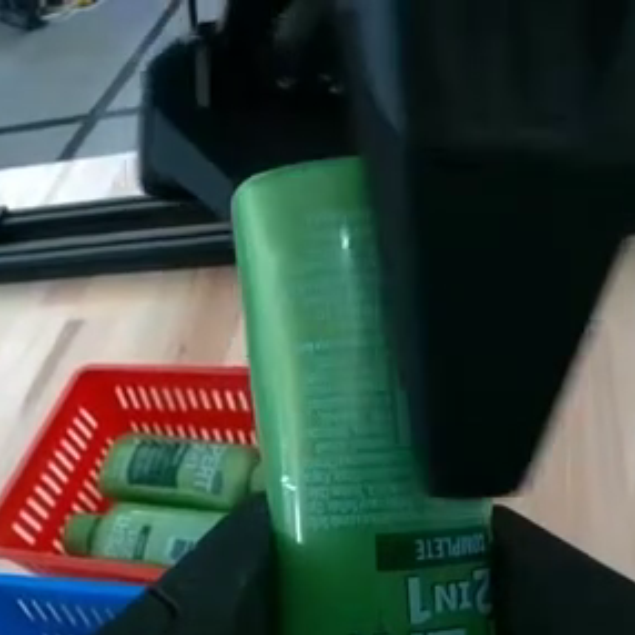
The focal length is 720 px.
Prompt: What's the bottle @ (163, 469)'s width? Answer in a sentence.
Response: The bottle @ (163, 469) is approximately 3.3 cm in width.

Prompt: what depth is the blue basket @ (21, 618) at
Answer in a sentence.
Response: The z-distance from the camera to the blue basket @ (21, 618) is 30.8 cm.

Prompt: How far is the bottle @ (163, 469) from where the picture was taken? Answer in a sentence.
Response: The scene depth at the bottle @ (163, 469) is 35.1 cm.

